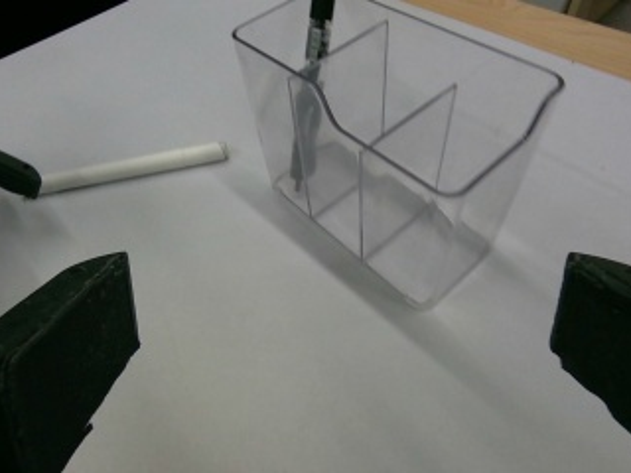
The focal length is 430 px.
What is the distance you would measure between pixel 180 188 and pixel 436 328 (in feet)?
0.594

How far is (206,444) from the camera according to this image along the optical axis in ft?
0.606

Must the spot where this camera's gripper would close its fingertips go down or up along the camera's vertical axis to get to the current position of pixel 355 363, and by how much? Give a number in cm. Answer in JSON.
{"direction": "down", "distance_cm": 5.1}

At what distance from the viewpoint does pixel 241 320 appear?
21.9 centimetres

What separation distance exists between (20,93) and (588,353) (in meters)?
0.447

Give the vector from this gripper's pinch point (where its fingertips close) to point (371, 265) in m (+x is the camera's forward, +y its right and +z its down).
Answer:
(0.112, 0.024, 0.006)

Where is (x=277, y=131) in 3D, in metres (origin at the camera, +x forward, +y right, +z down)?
(0.214, -0.019, -0.053)

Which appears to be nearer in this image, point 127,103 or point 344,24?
point 344,24

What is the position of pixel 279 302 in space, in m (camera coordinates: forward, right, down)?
(0.223, -0.019, 0.035)

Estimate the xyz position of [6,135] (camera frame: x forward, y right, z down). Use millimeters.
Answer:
(332, -247, -81)

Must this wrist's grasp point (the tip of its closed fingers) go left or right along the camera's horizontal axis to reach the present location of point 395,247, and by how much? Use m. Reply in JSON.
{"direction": "right", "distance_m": 0.030}

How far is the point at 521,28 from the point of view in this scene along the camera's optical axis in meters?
0.389

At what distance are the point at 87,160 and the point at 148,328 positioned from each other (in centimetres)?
15.5

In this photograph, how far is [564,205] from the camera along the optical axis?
244 mm

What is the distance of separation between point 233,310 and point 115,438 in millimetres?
79

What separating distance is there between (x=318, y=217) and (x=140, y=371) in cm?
12.2

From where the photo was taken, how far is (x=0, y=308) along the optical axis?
0.236 m

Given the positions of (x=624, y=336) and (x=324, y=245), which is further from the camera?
(x=324, y=245)

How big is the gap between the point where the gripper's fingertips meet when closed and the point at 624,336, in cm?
6.1

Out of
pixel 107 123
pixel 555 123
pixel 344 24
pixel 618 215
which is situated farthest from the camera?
pixel 107 123

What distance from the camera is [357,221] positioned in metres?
0.206

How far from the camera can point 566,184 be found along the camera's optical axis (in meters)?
0.252

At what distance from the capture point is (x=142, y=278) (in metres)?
0.240

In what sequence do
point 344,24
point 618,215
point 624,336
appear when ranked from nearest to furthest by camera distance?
point 624,336 → point 344,24 → point 618,215

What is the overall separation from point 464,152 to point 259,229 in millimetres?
120

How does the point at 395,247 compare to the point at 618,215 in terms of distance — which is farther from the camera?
the point at 618,215

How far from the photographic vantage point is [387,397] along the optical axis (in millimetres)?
191
